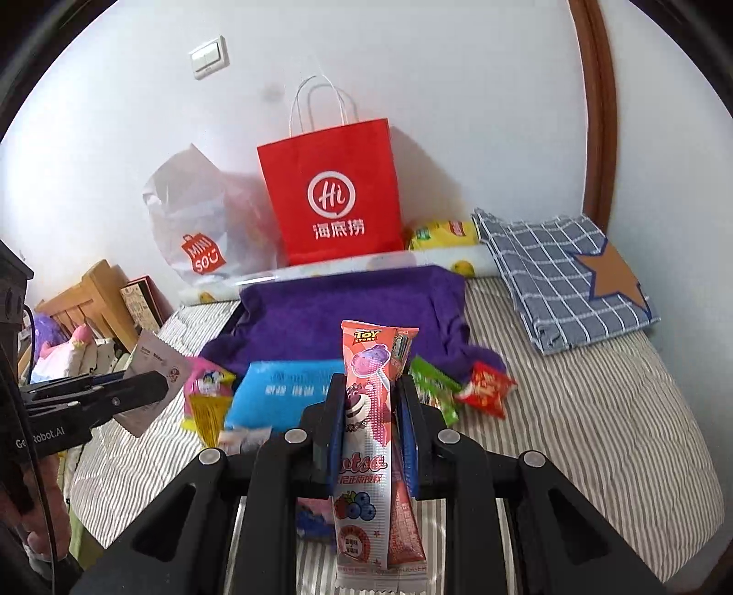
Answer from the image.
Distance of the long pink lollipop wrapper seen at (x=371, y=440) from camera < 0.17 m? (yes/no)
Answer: yes
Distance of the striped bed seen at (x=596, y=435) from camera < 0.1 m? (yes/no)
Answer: no
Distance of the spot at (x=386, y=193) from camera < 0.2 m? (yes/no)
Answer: no
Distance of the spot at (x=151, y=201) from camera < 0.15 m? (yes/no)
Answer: no
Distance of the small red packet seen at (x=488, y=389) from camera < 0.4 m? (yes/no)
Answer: yes
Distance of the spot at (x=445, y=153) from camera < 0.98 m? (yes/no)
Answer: yes
